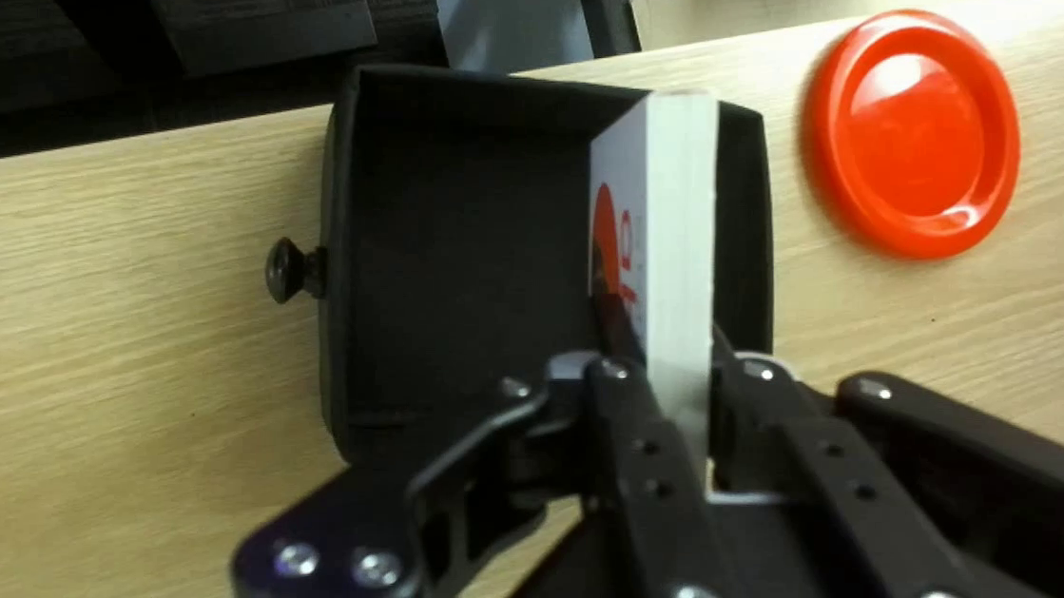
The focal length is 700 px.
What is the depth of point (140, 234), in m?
0.264
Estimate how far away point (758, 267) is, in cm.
28.8
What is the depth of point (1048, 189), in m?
0.407
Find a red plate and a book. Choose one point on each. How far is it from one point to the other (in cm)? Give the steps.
Red plate: pixel (915, 131), depth ≈ 37.6 cm
Book: pixel (681, 227), depth ≈ 13.4 cm
Difference in the image plane ≈ 19.0 cm
Depth difference = 37.6 - 13.4 = 24.2 cm
Total distance = √(difference in the image plane² + depth difference²) = √(19.0² + 24.2²) = 30.8 cm
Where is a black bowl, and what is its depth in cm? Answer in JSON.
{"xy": [467, 247], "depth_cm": 29.8}
